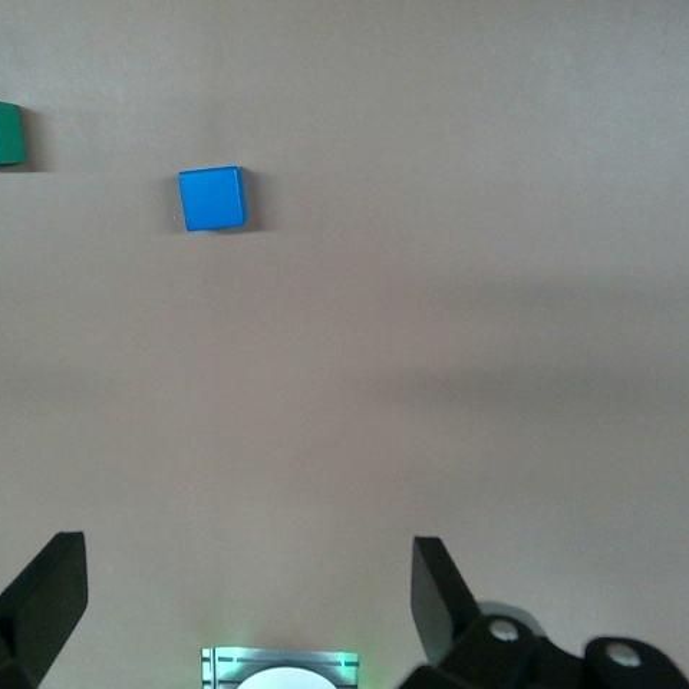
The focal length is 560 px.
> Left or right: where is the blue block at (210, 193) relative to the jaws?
Left.
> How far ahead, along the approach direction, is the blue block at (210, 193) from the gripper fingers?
32.5 cm.
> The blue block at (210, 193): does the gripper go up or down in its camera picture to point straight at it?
Up.
